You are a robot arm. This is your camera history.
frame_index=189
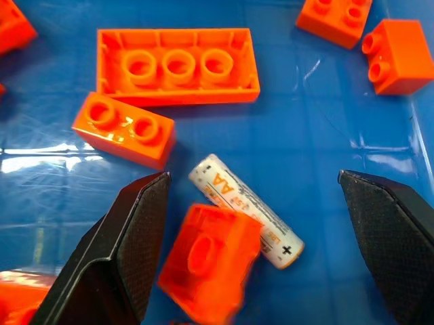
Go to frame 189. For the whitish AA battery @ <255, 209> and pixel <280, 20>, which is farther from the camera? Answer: Pixel <280, 20>
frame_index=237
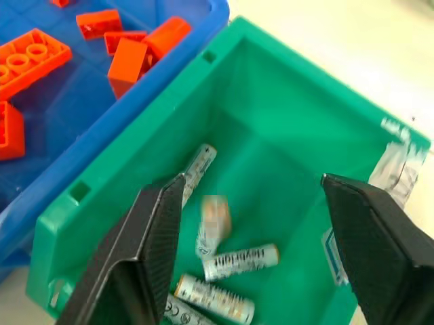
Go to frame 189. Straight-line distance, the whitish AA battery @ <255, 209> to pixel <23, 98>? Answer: 10.8 centimeters
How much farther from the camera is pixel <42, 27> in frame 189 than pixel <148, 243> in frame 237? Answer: 6.3 centimeters
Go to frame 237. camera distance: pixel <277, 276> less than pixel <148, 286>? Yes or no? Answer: No
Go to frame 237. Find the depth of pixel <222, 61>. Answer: 14.4 centimeters
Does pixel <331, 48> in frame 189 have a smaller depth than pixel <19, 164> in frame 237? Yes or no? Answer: Yes
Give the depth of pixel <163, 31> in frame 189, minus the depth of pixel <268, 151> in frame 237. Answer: -9.9 centimeters
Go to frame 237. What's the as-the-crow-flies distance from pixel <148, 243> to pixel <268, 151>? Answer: 16.2 centimeters
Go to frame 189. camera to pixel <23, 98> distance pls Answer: 11.3 centimeters
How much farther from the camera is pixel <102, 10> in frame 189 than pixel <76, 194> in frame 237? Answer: 2.3 centimeters
